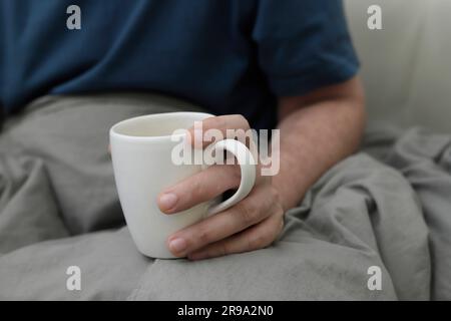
### camera to the point at (94, 90) longer than camera to the white ceramic mug? Return a boolean.
True

### Is the point at (192, 182) in excess of 360 millimeters from the lens? Return a boolean.
True

### Work out how far the point at (127, 250) is from the camera's viewpoint. [mm]
622 millimeters

### In three-dimensional space, how far apart are the white ceramic mug near (161, 174) and the point at (192, 182) in mm?
24 millimeters

### Report the point-to-point distance between the point at (127, 250) and the point at (34, 89). [mm]
250 millimeters

### distance from camera to the point at (34, 89) in mm?
787 millimeters

